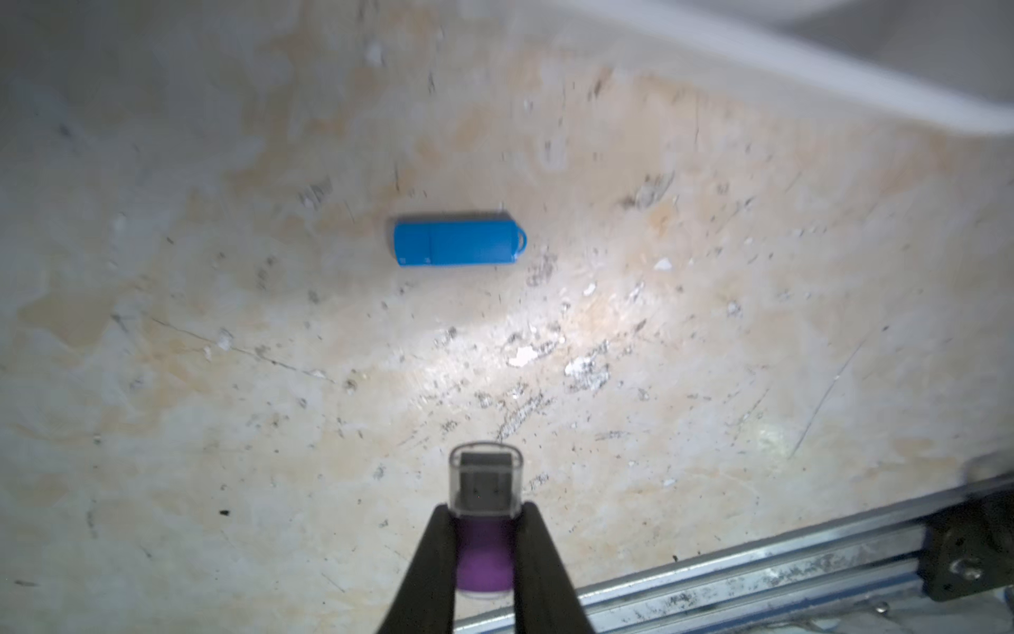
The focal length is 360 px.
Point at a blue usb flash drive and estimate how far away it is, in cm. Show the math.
Location: (441, 243)
Edge pixels: (393, 244), (526, 241)
Apparent size = sqrt((526 - 393)**2 + (244 - 241)**2) = 133 px
Actual size ~ 5.4 cm
Depth = focal length * actual size / apparent size = 360 * 5.4 / 133 = 14.6 cm
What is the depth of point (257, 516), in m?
0.195
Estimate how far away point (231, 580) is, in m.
0.210
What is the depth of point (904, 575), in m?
0.241
